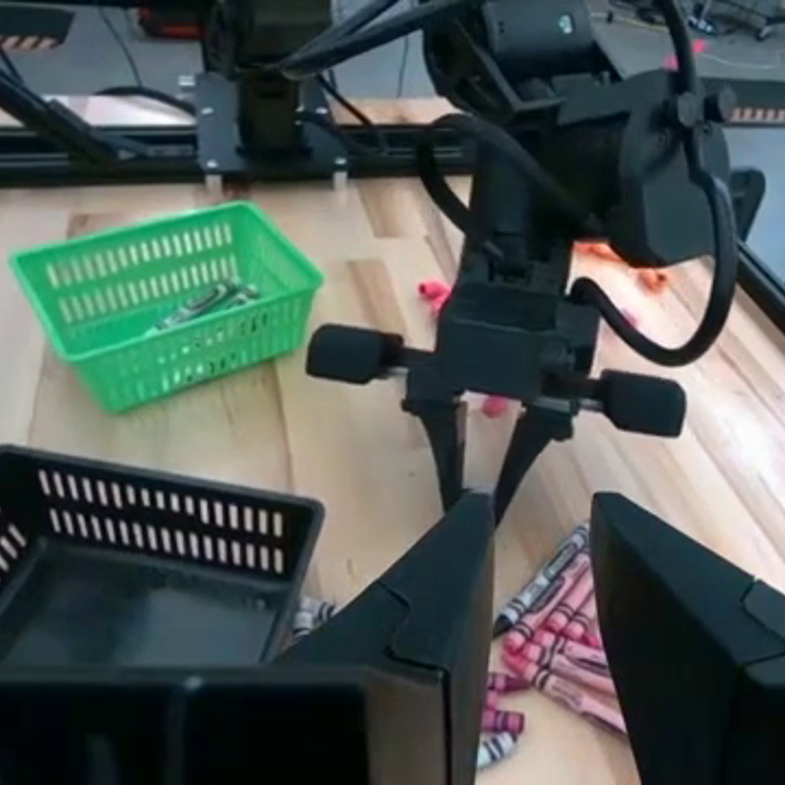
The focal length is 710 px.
Operator: How long is the green tray at its longest point?
Robot: 168 millimeters
Operator: Which of the thin crayon seen at 513,611 or the green tray is the shorter distance from the camera?
Robot: the thin crayon
Operator: Next, the distance between the black basket seen at 81,563 and the thin crayon seen at 513,611.
Robot: 210 millimeters
